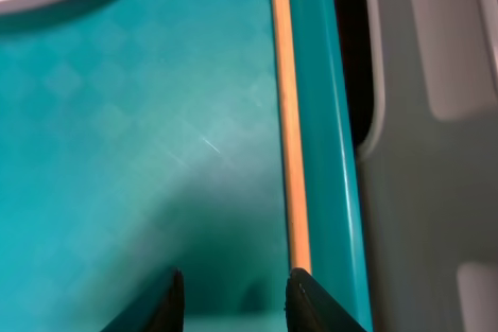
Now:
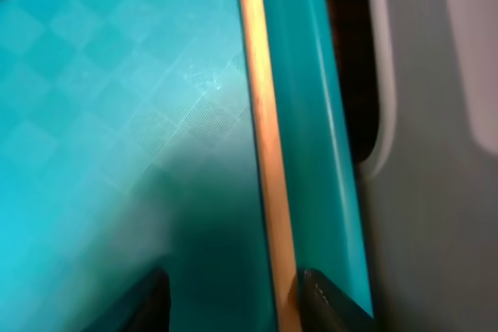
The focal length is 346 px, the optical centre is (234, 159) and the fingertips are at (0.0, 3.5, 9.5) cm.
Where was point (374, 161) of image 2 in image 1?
[369, 142]
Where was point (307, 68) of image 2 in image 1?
[322, 77]
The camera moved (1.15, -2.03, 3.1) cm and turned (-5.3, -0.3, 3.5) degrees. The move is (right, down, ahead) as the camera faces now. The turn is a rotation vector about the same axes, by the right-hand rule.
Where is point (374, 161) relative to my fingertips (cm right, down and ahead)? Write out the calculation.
Match in image 1: (369, 142)
Lens distortion: small
Corrected for the turn = (369, 142) rotated by (5.3, 0.3, -3.5) degrees = (370, 101)
Shift in y = 101 - 161 = -60 px
Pixels from centre = 101 - 159 = -58 px
Depth = (focal length * move down - pixels from centre * move ahead) / shift = (346 * (-2.03) - (-58) * 3.1) / (-60) = (-702.38 - (-179.8)) / (-60) = -522.58 / (-60) = 8.7 cm
Right of the camera = (x - centre x) * depth / focal length = (374 - 234) * 8.7 / 346 = 3.5 cm
Down from the camera = (y - centre y) * depth / focal length = (161 - 159) * 8.7 / 346 = 0.1 cm
Offset = (right, down, depth) - fingertips = (3.5, 0.1, 8.7) - (0.0, 3.5, 9.5) = (3.5, -3.4, -0.8) cm
Is that point where the fingertips would close? no
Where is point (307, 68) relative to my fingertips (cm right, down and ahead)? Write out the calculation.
Match in image 1: (322, 77)
Lens distortion: small
Corrected for the turn = (322, 77) rotated by (5.3, 0.3, -3.5) degrees = (320, 37)
Shift in y = 37 - 68 = -31 px
Pixels from centre = 37 - 159 = -122 px
Depth = (focal length * move down - pixels from centre * move ahead) / shift = (346 * (-2.03) - (-122) * 3.1) / (-31) = (-702.38 - (-378.2)) / (-31) = -324.18 / (-31) = 10.5 cm
Right of the camera = (x - centre x) * depth / focal length = (307 - 234) * 10.5 / 346 = 2.2 cm
Down from the camera = (y - centre y) * depth / focal length = (68 - 159) * 10.5 / 346 = -2.8 cm
Offset = (right, down, depth) - fingertips = (2.2, -2.8, 10.5) - (0.0, 3.5, 9.5) = (2.2, -6.3, 1.0) cm
Is that point where the fingertips would close? no
